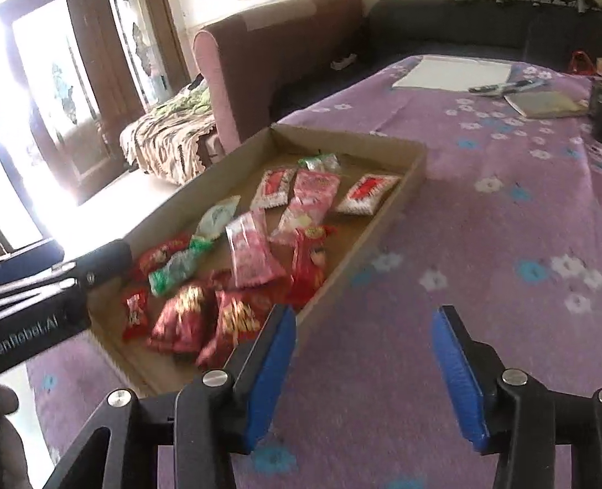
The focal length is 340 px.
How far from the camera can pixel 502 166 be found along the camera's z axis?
0.950ft

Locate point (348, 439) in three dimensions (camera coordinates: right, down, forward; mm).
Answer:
(21, 104, 159)

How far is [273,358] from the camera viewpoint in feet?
0.319

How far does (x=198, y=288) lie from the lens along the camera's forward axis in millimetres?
242

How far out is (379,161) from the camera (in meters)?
0.326

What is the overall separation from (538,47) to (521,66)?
818 millimetres

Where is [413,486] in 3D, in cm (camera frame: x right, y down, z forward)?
(4.8, 12.1, 13.0)

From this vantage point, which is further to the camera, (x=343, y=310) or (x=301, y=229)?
(x=301, y=229)

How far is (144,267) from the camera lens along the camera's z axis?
0.926 ft

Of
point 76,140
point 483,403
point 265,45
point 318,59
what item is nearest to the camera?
point 483,403

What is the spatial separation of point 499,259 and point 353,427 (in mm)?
155

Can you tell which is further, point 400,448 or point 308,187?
point 308,187

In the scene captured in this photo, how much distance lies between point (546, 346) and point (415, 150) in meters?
0.207

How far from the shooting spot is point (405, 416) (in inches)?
6.31

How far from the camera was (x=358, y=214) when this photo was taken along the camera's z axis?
287 millimetres

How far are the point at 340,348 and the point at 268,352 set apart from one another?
0.388 ft

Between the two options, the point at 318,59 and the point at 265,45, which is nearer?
the point at 265,45

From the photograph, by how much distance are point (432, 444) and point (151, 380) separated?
0.610 feet

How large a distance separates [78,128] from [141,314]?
3.093 meters

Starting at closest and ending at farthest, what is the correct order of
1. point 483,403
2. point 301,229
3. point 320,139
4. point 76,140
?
point 483,403
point 301,229
point 320,139
point 76,140

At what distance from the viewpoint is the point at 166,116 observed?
7.108ft

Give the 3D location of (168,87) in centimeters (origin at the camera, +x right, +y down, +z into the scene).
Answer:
(-138.3, -150.8, 296.4)

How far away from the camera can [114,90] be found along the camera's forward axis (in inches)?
100.57
